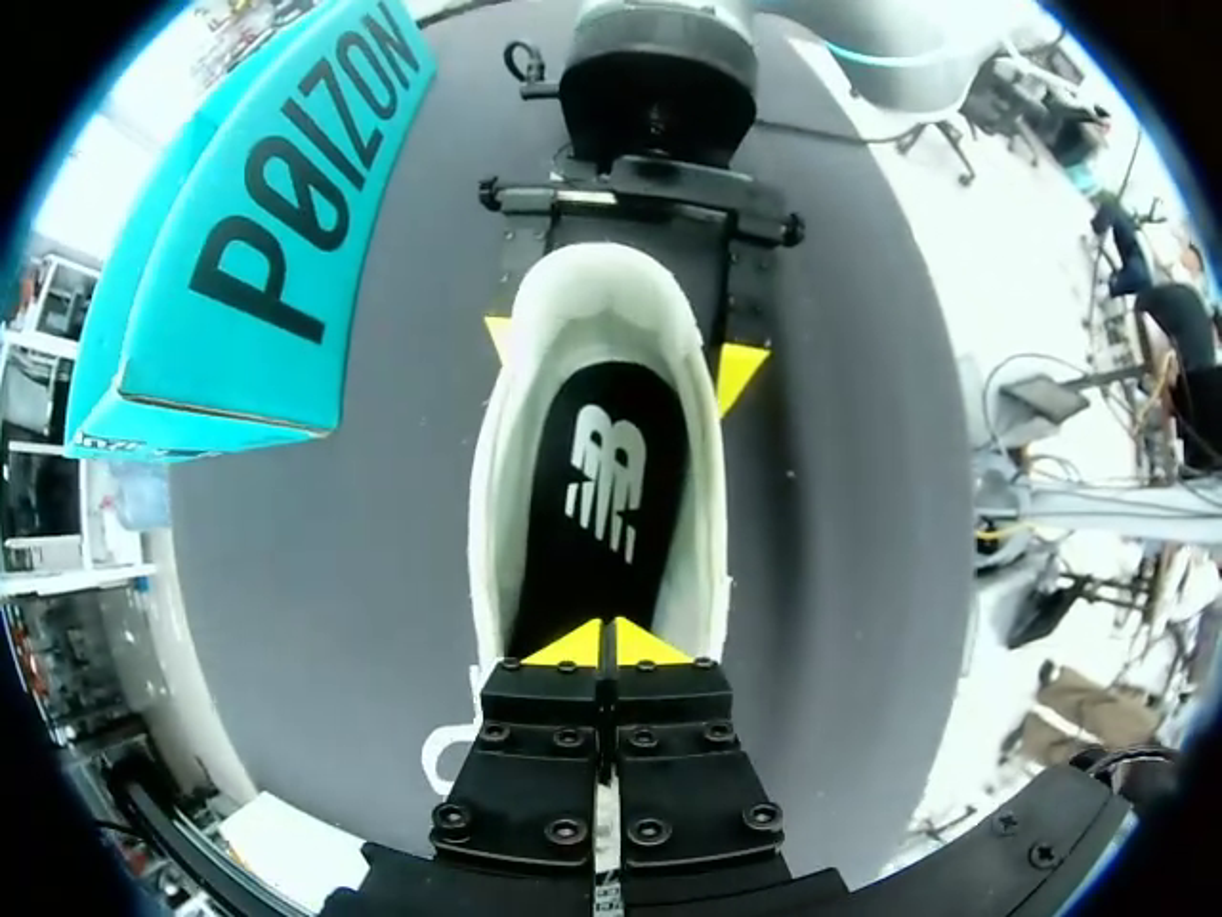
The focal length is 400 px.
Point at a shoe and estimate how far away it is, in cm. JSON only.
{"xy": [596, 520], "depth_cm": 16.0}
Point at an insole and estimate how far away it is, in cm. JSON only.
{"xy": [613, 447], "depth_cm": 16.0}
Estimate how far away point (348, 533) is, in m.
0.207
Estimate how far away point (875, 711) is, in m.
0.185
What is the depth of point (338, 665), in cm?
20.5
